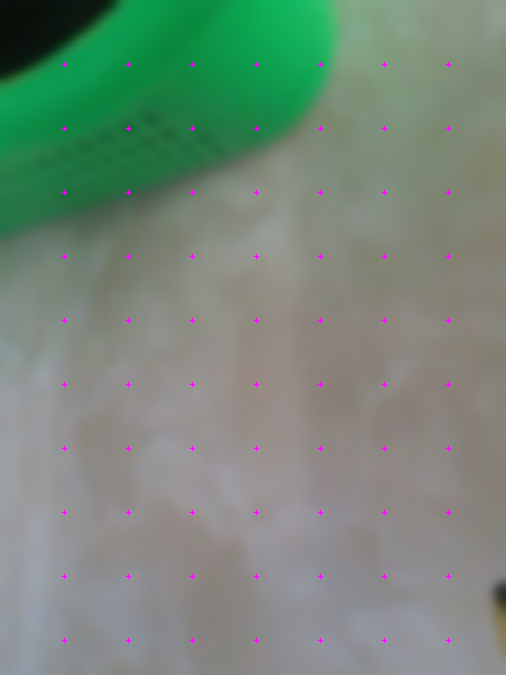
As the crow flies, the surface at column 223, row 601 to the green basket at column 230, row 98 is 14.6 centimetres.
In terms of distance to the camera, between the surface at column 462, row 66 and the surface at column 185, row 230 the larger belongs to the surface at column 185, row 230.
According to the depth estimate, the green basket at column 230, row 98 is 15.0 centimetres from the camera.
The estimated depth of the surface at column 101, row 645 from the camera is 21.1 centimetres.
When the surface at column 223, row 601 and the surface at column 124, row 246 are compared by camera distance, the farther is the surface at column 124, row 246.
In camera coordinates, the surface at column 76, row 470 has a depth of 22.5 centimetres.
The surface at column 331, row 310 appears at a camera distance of 17.9 centimetres.
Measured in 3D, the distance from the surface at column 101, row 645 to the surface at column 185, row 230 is 14.1 centimetres.
